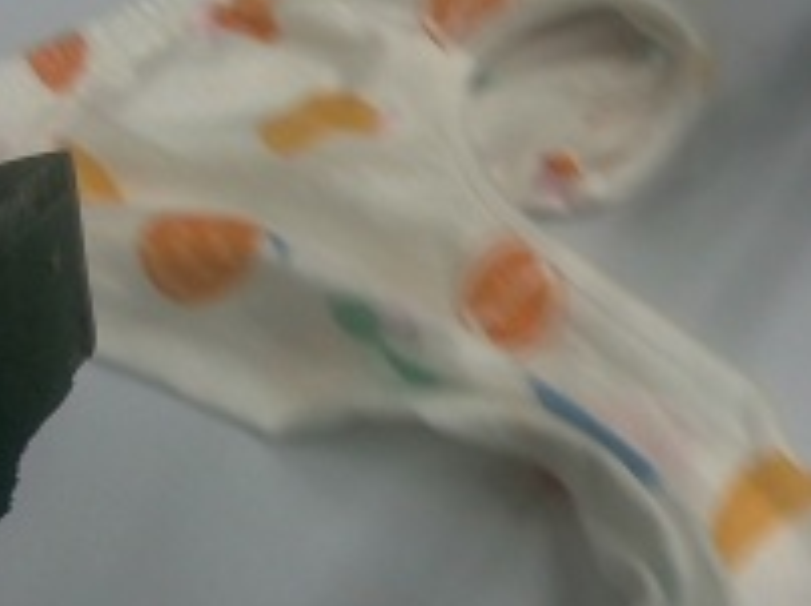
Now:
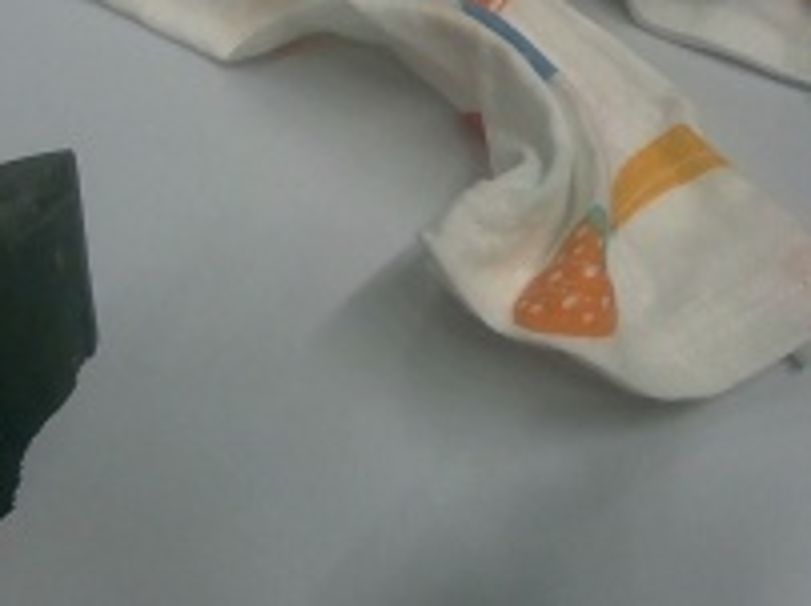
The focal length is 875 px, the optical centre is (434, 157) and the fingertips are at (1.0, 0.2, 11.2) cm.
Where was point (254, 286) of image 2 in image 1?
out of view
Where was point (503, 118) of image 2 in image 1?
[601, 511]
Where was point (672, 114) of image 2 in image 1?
[754, 428]
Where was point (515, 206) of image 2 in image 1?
out of view
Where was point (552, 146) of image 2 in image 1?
[672, 573]
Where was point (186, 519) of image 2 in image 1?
out of view
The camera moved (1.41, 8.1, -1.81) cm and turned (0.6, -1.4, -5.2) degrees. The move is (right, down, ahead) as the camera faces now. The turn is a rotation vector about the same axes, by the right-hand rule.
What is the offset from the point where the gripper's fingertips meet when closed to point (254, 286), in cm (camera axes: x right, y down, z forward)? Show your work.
Match in image 1: out of view, so can't triangulate
Estimated depth ≈ 17.4 cm
Right of the camera = (x - centre x) · depth / focal length = (254 - 434) · 17.4 / 875 = -3.6 cm
Down from the camera = (y - centre y) · depth / focal length = (286 - 157) · 17.4 / 875 = 2.6 cm
From the fingertips = (right, down, depth) - fingertips = (-3.6, 2.6, 17.4) - (1.0, 0.2, 11.2) = (-4.6, 2.4, 6.2) cm
Would closing now pinch that exact spot? no
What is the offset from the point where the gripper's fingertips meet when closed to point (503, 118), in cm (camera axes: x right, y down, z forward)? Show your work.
Match in image 1: (601, 511)
Lens distortion: small
Without the rotation = (601, 511) rotated by (-0.6, 1.4, 5.2) degrees = (590, 538)
Shift in y = 538 - 118 = 420 px
Pixels from centre = 538 - 157 = 381 px
Depth = (focal length · move down - pixels from centre · move ahead) / shift = (875 · 8.1 - 381 · (-1.81)) / 420 = (7087.5 - (-689.61)) / 420 = 7777.11 / 420 = 18.5 cm
Right of the camera = (x - centre x) · depth / focal length = (503 - 434) · 18.5 / 875 = 1.5 cm
Down from the camera = (y - centre y) · depth / focal length = (118 - 157) · 18.5 / 875 = -0.8 cm
From the fingertips = (right, down, depth) - fingertips = (1.5, -0.8, 18.5) - (1.0, 0.2, 11.2) = (0.5, -1.0, 7.3) cm
Would closing now pinch that exact spot? no
